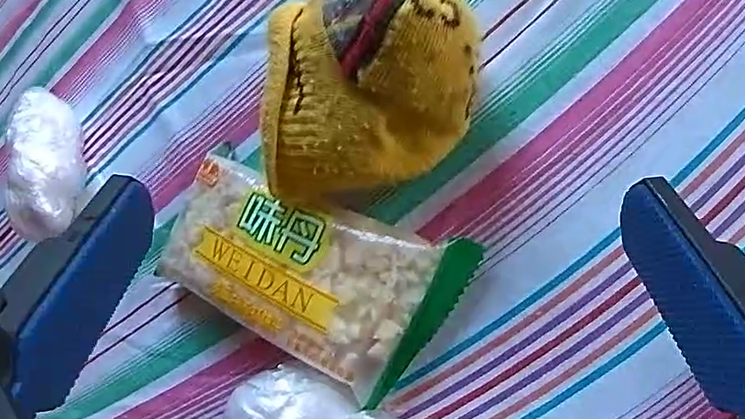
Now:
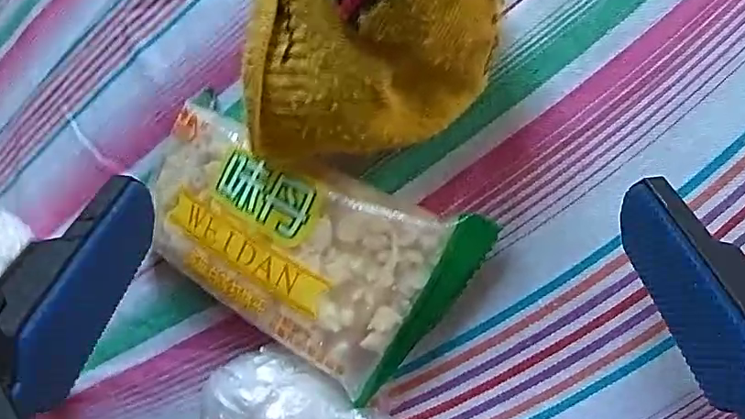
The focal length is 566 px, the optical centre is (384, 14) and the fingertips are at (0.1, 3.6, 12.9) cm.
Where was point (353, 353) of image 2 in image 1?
[361, 362]
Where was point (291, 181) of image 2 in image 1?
[304, 216]
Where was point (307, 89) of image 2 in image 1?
[316, 134]
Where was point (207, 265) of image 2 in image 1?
[230, 292]
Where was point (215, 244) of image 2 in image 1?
[237, 273]
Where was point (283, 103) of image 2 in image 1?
[296, 146]
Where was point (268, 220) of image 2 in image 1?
[284, 250]
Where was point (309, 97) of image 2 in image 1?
[317, 141]
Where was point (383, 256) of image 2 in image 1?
[384, 276]
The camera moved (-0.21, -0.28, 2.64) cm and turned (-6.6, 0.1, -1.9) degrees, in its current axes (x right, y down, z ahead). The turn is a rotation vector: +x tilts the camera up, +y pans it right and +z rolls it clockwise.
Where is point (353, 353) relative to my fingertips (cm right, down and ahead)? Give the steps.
In image 1: (361, 362)
Lens distortion: too large to triangulate
Depth ≈ 12.3 cm
Right of the camera ≈ -0.8 cm
Down from the camera ≈ 8.5 cm
From the fingertips = (right, down, depth) - fingertips = (-0.8, 8.5, 12.3) - (0.1, 3.6, 12.9) = (-0.9, 4.9, -0.6) cm
Would the fingertips close on that exact spot? no
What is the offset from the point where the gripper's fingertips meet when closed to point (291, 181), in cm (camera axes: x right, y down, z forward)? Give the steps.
In image 1: (304, 216)
Lens distortion: too large to triangulate
Depth ≈ 14.9 cm
Right of the camera ≈ -2.6 cm
Down from the camera ≈ 4.6 cm
From the fingertips = (right, down, depth) - fingertips = (-2.6, 4.6, 14.9) - (0.1, 3.6, 12.9) = (-2.7, 1.0, 2.0) cm
Would the fingertips close on that exact spot? no
